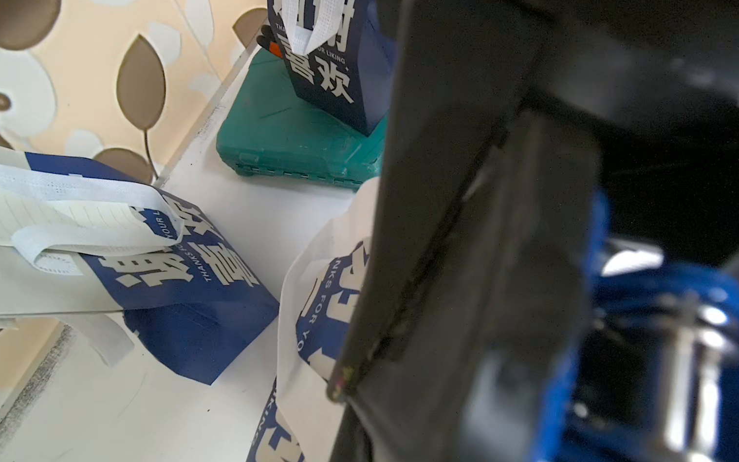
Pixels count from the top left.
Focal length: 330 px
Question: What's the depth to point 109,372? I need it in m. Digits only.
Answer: 0.393

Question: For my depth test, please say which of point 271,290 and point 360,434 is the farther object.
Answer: point 271,290

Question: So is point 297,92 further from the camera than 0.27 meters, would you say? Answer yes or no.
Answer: Yes.

